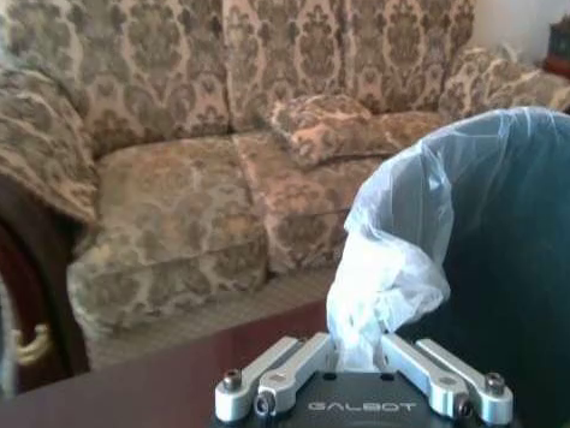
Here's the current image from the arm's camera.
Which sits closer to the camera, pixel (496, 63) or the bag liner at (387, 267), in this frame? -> bag liner at (387, 267)
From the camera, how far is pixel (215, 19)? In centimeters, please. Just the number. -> 158.9
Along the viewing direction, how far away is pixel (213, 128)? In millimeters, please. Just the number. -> 1656
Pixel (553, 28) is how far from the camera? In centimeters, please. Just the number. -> 230.6
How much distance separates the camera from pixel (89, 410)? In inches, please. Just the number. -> 28.1
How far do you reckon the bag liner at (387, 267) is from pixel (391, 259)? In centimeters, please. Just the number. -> 0.3
